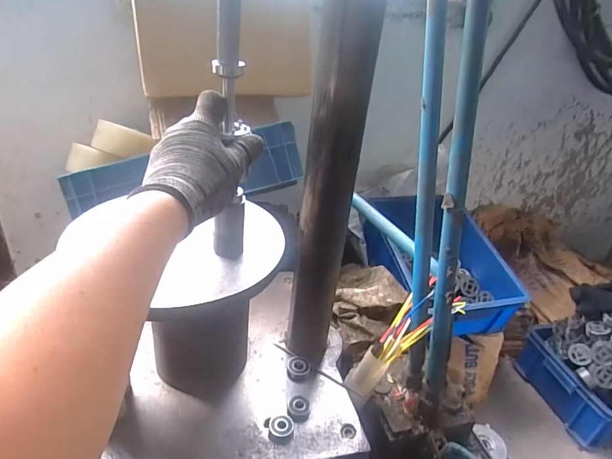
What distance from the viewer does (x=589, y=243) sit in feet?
5.599

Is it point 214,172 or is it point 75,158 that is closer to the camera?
point 214,172

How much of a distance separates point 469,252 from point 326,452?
0.825 m

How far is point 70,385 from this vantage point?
19.1 cm

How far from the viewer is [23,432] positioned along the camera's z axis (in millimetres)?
164

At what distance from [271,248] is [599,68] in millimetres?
1226

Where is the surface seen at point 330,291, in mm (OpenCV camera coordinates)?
(36, 88, 598)

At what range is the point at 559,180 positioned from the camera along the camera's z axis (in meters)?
1.512

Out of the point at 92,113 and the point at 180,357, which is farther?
the point at 92,113

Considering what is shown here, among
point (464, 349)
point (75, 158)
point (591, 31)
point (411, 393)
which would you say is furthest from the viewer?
point (591, 31)

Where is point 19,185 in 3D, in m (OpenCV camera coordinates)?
(-0.648, -0.100, 0.950)

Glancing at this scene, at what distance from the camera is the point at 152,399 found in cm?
55.5

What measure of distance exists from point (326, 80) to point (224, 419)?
43.6 cm

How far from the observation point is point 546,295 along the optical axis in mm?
1361

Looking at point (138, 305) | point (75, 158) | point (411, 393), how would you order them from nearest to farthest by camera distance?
point (138, 305) → point (411, 393) → point (75, 158)

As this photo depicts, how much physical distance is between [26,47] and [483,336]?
1.222 metres

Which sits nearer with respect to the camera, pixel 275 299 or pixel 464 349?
pixel 275 299

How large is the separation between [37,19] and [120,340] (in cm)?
86.9

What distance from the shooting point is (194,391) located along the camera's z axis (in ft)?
1.872

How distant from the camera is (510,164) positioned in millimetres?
1391

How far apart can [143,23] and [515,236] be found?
1331mm

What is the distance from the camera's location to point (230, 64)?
1.329 ft

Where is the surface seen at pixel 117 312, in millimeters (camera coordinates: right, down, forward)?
(-107, 47, 237)
